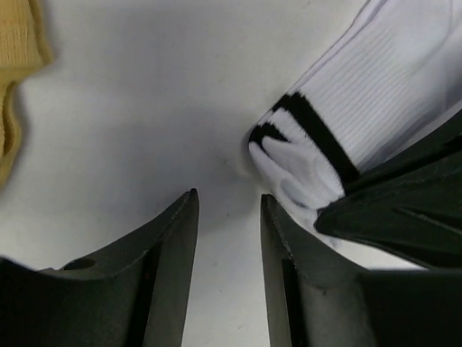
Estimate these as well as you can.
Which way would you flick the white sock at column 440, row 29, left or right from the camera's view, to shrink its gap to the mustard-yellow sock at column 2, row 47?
left

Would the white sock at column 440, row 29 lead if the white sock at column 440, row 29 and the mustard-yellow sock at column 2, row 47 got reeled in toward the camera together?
no

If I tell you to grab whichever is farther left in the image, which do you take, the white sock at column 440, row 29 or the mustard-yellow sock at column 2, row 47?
the mustard-yellow sock

